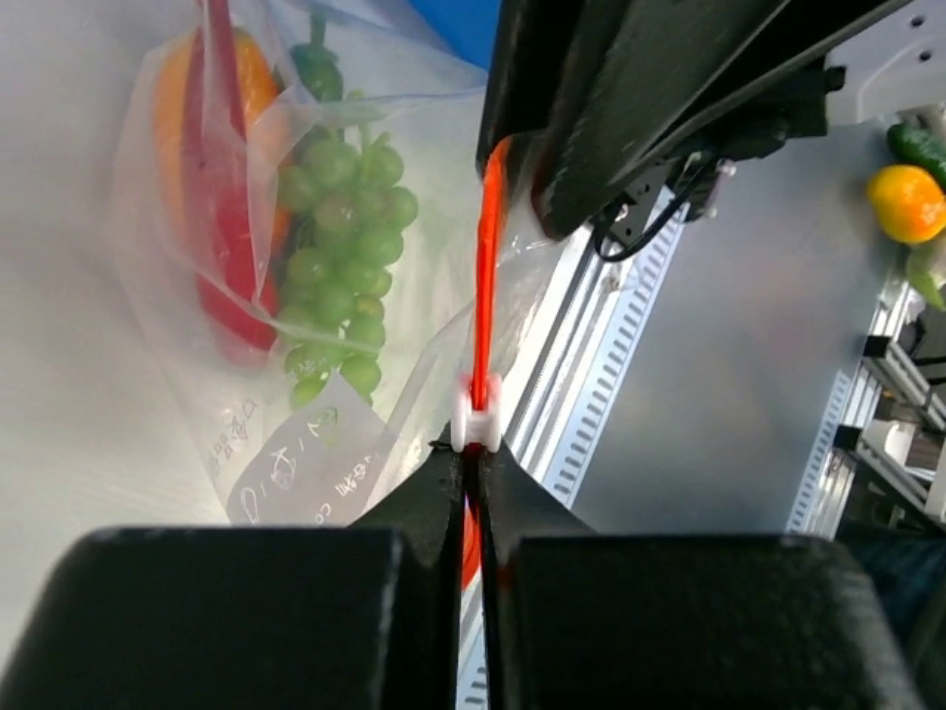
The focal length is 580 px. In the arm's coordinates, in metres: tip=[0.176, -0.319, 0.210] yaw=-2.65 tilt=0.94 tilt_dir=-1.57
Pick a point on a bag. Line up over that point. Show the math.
Bag: at (297, 195)
Going straight down, the gripper lands at: (281, 368)
Error right in the image ≈ 0.008 m
Error up in the image ≈ 0.090 m
Image right, in the arm's axes = (cos(yaw), sin(yaw)) = (cos(-2.65), sin(-2.65)) = (-0.882, -0.472)
Image up, in the arm's axes = (-sin(yaw), cos(yaw)) = (0.472, -0.882)
Move = error right * image right + error up * image up = 0.008 * (-0.882, -0.472) + 0.090 * (0.472, -0.882) = (0.035, -0.083) m
Goal = tip + move = (0.176, -0.319) + (0.035, -0.083) = (0.211, -0.402) m
Length of the move = sqrt(0.035^2 + (-0.083)^2) = 0.090 m
Already lined up (within 0.02 m)? 0.090 >= 0.02, so no
